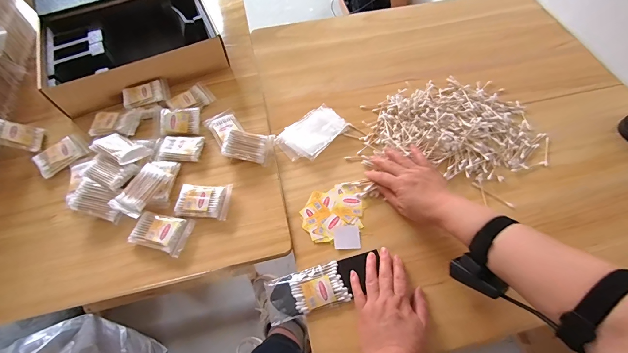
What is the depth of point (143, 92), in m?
0.62
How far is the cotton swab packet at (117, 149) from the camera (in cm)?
55.7
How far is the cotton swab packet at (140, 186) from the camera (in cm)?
52.4
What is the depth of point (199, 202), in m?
0.52
